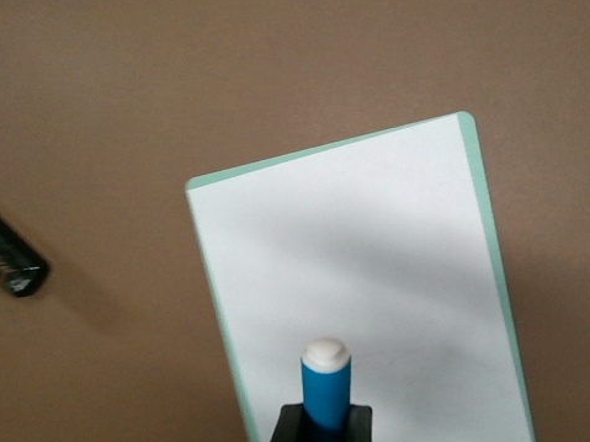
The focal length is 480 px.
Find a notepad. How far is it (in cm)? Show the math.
Position in the image: (361, 241)
Opposite edges: (230, 367), (511, 310)
Size in the image = √((511 - 230)² + (367 - 310)²) = 287 px
Actual size ≈ 22.4 cm
Depth = focal length · actual size / size in the image = 480 · 22.4 / 287 = 37.5 cm
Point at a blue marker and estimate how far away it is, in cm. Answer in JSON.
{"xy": [325, 358], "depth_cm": 14.4}
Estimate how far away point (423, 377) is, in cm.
36.2
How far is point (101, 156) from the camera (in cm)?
37.9
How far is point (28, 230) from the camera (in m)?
0.396
